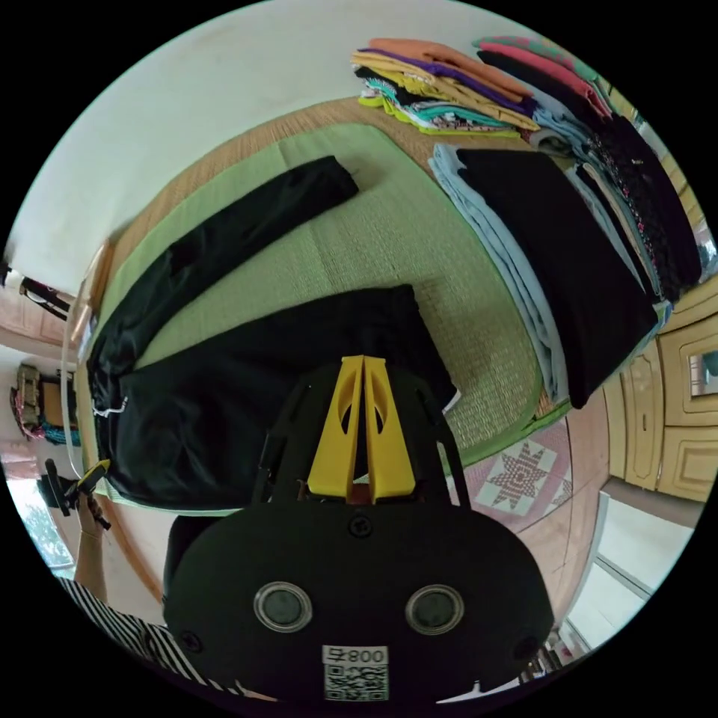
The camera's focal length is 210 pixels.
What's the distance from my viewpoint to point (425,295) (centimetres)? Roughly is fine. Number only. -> 26
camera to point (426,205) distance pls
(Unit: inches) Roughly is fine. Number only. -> 11
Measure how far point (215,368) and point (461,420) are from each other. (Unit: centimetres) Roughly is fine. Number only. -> 34
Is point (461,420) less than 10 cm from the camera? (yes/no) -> no
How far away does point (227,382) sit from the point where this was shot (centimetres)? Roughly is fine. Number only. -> 26
